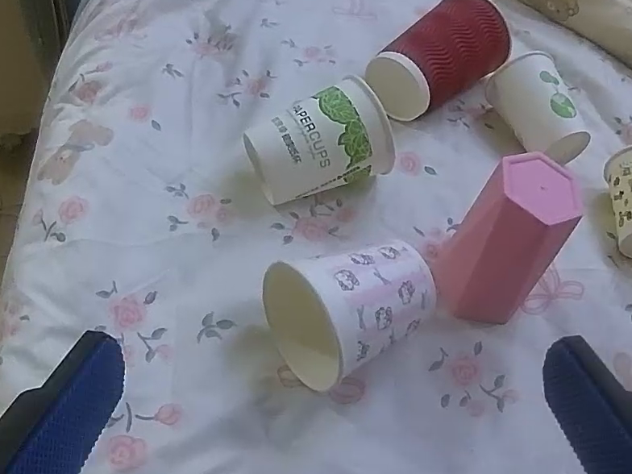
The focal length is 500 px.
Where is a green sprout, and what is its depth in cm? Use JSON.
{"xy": [539, 106], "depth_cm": 36.7}
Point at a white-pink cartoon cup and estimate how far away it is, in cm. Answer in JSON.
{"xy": [350, 308], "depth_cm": 22.2}
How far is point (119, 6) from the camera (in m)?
0.441
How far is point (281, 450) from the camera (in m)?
0.227
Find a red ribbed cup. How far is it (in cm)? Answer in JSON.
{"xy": [446, 54], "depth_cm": 38.4}
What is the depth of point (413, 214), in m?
0.343
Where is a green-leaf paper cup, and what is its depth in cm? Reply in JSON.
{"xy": [322, 143], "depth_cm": 30.4}
